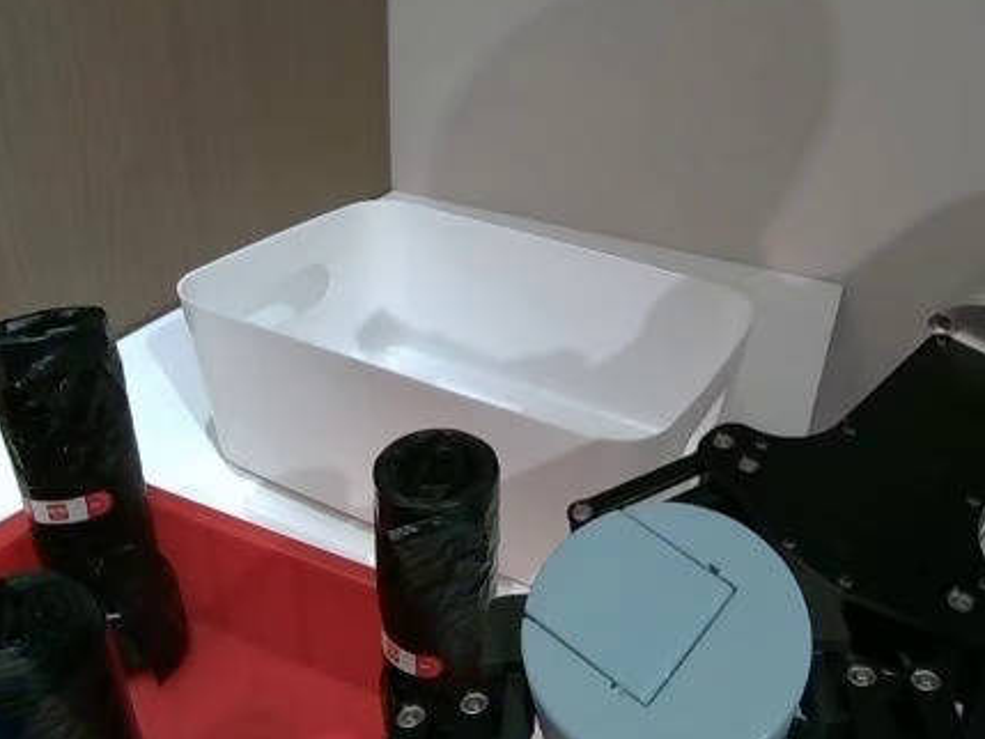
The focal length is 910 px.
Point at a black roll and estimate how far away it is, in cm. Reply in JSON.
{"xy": [56, 377], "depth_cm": 34.0}
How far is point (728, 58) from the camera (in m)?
0.821
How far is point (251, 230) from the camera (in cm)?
78.3
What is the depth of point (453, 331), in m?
0.671
